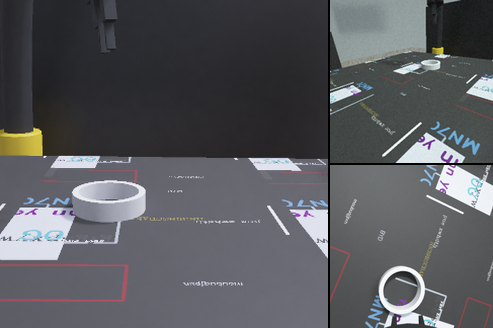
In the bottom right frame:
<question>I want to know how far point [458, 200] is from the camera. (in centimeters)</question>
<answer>Approximately 39.4 cm.</answer>
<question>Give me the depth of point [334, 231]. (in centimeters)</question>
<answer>Its depth is about 32.3 cm.</answer>
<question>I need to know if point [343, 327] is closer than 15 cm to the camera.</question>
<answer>no</answer>
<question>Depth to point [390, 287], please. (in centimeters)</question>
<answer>That's 34.7 cm.</answer>
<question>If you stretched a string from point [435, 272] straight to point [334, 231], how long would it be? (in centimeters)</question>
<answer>About 22.6 cm, straight-line.</answer>
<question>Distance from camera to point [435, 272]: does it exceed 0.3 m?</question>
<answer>yes</answer>
